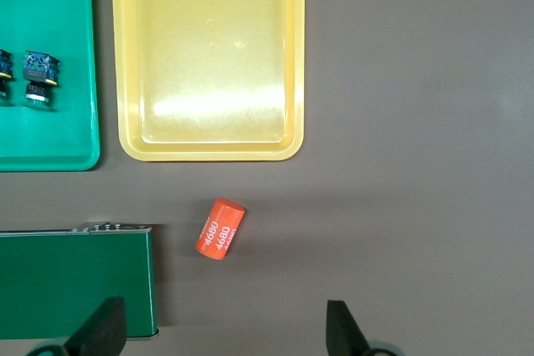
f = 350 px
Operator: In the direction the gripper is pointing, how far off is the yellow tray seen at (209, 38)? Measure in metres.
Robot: About 0.366 metres.
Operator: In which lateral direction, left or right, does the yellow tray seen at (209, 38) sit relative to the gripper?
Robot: Left.
